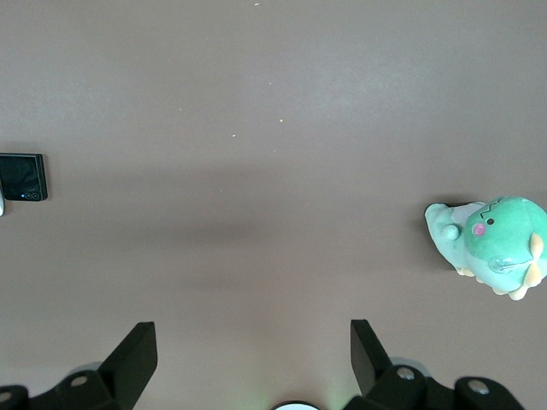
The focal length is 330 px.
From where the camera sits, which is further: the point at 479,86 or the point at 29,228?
the point at 29,228

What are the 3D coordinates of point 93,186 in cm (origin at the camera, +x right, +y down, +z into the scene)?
(-32.6, -3.5, 58.9)

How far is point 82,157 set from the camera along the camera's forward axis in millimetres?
577

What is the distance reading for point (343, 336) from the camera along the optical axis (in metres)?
0.636

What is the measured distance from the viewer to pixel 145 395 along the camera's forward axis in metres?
0.692

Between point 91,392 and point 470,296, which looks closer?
point 91,392

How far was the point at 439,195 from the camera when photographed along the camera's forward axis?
0.563 meters

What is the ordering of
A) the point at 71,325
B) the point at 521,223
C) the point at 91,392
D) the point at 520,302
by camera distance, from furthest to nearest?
the point at 71,325
the point at 520,302
the point at 521,223
the point at 91,392

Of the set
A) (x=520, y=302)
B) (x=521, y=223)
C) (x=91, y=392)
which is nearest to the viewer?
(x=91, y=392)

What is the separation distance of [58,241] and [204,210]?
11.41 inches

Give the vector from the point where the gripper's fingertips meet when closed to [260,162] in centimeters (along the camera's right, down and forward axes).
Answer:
(-1.5, -13.4, 40.1)

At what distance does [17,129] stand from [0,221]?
0.181 metres

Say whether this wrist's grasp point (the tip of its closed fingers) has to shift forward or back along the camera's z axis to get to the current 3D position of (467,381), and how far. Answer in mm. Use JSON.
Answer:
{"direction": "back", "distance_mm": 67}

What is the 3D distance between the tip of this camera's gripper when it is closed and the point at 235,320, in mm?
506

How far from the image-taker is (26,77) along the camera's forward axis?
0.548 m

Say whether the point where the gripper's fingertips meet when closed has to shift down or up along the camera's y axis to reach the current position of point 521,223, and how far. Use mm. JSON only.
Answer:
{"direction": "up", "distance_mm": 39}

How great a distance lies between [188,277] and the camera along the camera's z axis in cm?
62.1

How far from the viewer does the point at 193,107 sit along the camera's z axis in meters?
0.547

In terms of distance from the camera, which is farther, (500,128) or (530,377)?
(530,377)

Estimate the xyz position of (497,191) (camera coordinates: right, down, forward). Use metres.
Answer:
(0.377, -0.025, 0.556)

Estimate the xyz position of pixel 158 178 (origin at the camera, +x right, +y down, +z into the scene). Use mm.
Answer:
(-205, -50, 579)

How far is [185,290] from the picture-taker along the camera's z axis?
0.628 metres

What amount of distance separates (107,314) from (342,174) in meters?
0.528

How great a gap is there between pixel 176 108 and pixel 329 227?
1.084 ft

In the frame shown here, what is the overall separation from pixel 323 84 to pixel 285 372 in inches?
21.60

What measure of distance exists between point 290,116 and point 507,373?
0.645 metres

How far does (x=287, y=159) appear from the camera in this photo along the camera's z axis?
56.1 centimetres
